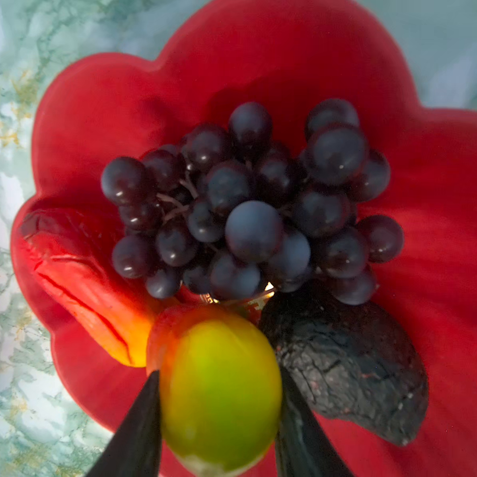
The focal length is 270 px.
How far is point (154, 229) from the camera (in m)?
0.116
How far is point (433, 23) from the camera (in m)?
0.110
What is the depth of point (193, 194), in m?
0.111
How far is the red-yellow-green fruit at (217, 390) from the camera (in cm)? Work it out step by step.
Physical span ≈ 3.4 cm
Edge pixels: (160, 390), (281, 390)
Apparent span = 281 − 160 = 121 px
Depth = focal length × physical span ÷ apparent span = 270 × 3.4 ÷ 121 = 7.6 cm
